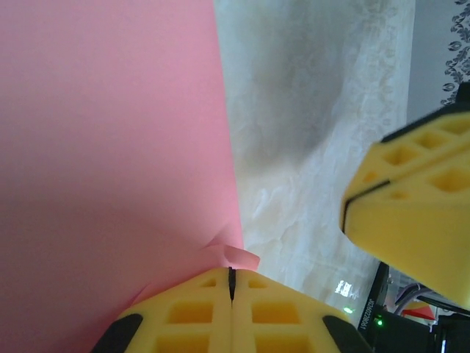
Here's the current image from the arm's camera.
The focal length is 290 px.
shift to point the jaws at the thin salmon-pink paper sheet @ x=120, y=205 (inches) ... left: 1.0, up: 1.5
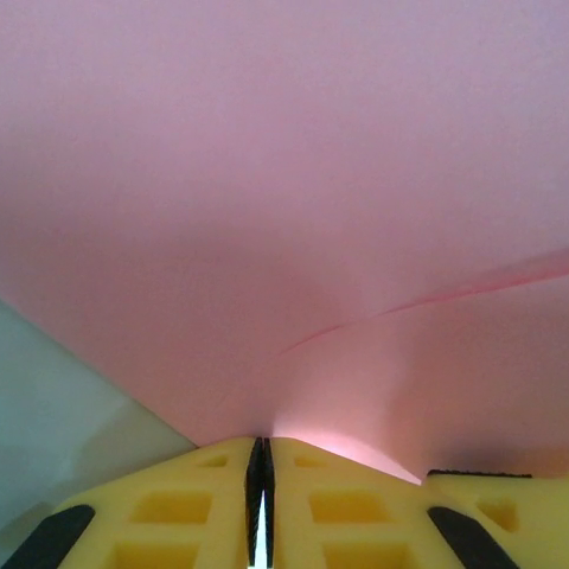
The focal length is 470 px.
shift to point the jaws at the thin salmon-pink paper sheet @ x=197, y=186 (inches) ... left: 0.4, up: 2.2
